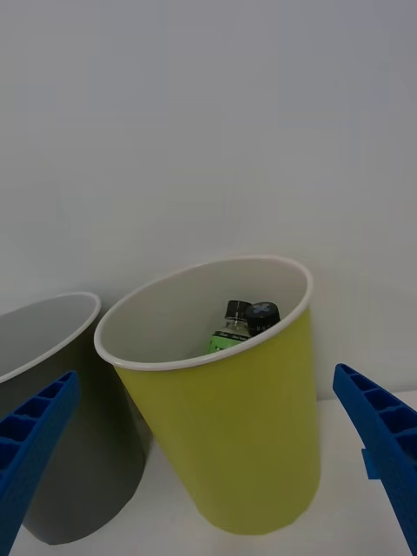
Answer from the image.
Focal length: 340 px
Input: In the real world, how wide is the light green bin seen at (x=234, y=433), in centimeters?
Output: The light green bin seen at (x=234, y=433): about 16.2 centimeters.
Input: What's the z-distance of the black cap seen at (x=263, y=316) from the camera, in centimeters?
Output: Approximately 30.4 centimeters.
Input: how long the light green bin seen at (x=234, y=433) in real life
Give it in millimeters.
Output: 280 millimeters end to end.
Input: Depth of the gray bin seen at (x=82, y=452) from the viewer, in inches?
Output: It's 13.8 inches away.
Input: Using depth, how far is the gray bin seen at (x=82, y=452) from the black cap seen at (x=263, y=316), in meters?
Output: I'd say 0.237 meters.
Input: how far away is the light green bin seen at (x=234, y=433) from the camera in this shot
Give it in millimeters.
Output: Close to 269 millimeters.
